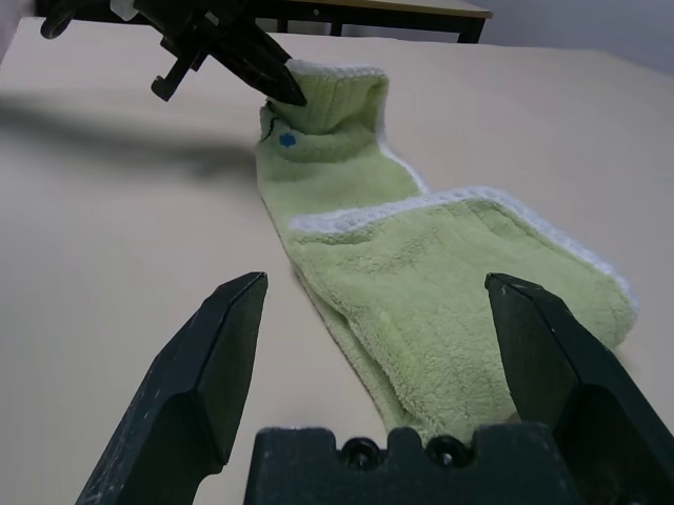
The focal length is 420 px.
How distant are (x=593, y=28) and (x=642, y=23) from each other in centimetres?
13.7

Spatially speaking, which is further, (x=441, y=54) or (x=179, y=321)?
(x=441, y=54)

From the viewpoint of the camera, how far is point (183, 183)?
280 mm

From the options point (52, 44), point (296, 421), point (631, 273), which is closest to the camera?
point (296, 421)

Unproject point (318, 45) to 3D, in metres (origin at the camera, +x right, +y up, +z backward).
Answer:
(-0.028, 0.334, -0.643)

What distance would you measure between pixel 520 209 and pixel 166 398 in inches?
9.10

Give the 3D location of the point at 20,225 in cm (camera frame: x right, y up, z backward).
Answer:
(-17.3, 1.9, -22.3)

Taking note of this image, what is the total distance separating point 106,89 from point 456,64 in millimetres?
554

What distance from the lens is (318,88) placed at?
305mm

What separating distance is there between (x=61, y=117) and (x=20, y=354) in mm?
244

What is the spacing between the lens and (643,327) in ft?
0.793

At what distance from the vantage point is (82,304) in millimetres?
189

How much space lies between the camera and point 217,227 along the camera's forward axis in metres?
0.248

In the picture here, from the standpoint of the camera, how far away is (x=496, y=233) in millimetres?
252

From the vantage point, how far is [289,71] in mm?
294

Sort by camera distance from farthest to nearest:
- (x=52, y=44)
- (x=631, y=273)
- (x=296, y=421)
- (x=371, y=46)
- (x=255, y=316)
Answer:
(x=371, y=46)
(x=52, y=44)
(x=631, y=273)
(x=296, y=421)
(x=255, y=316)

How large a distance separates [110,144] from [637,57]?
1246 mm

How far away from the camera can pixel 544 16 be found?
4.070ft

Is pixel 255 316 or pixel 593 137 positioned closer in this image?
pixel 255 316

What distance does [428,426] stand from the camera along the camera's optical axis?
0.164m

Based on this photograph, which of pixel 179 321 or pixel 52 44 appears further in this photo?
pixel 52 44

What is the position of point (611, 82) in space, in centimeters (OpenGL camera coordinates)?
(54.3, 35.1, -81.4)
